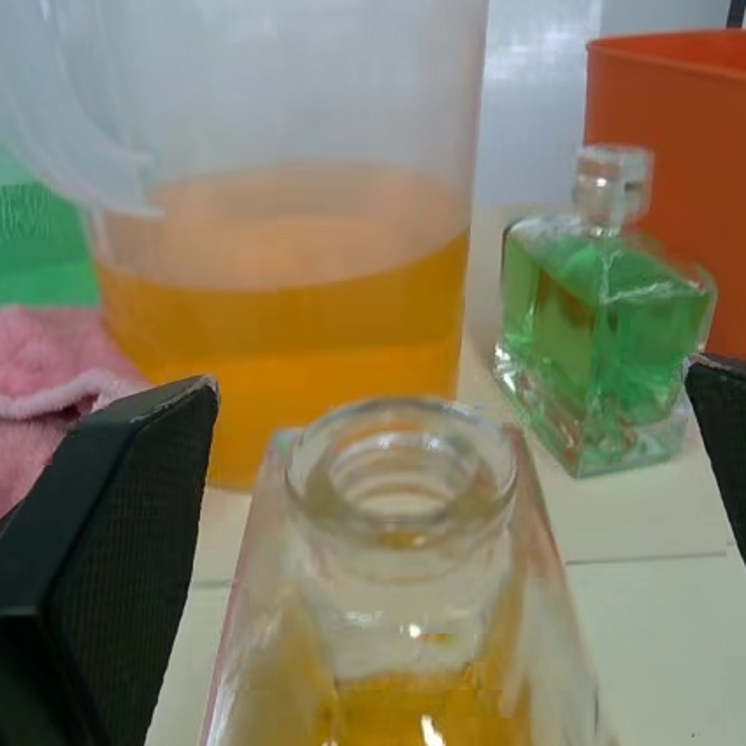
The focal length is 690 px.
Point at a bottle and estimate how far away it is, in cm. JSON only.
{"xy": [606, 316], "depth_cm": 25.8}
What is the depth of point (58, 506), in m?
0.062
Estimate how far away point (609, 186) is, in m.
0.271
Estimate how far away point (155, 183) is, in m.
0.223
